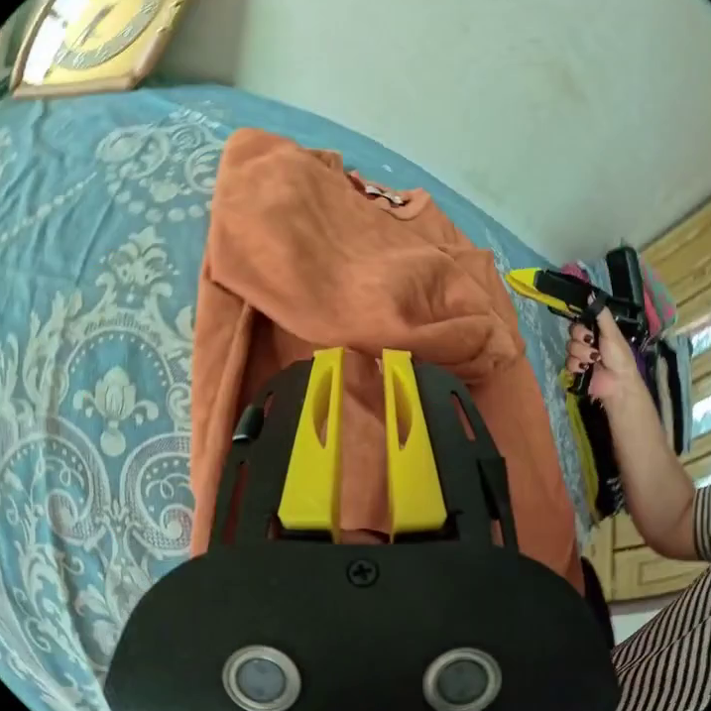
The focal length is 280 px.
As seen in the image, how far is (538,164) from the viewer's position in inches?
25.86

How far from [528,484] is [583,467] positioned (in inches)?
13.91

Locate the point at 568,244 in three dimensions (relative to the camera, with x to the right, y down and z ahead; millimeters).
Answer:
(984, -523, 1005)

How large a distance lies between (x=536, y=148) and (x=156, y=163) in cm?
96.9

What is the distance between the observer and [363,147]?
1.758 ft

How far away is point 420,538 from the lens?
6.0cm

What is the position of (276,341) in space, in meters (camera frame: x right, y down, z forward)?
(-0.068, -0.012, 0.233)

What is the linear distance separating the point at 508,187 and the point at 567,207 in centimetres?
33.1

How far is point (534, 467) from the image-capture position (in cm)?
36.7

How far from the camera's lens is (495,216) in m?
0.869

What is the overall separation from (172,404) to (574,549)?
0.629 meters

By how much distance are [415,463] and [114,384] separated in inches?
8.44

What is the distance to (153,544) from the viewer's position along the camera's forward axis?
0.130m

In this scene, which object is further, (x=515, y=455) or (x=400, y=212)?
(x=400, y=212)

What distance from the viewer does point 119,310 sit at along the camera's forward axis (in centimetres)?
18.1

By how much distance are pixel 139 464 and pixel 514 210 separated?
3.848ft

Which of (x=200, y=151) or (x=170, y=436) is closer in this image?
(x=170, y=436)

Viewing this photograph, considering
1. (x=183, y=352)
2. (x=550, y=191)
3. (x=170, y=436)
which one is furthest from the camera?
(x=550, y=191)

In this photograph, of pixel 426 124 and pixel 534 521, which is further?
pixel 426 124

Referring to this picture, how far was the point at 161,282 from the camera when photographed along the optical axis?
210mm

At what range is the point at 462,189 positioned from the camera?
0.763 meters

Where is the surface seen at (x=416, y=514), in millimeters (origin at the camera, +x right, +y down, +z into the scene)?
(15, 40, 62)

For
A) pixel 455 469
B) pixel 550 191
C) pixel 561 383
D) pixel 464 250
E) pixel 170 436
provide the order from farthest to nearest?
pixel 550 191, pixel 561 383, pixel 464 250, pixel 170 436, pixel 455 469
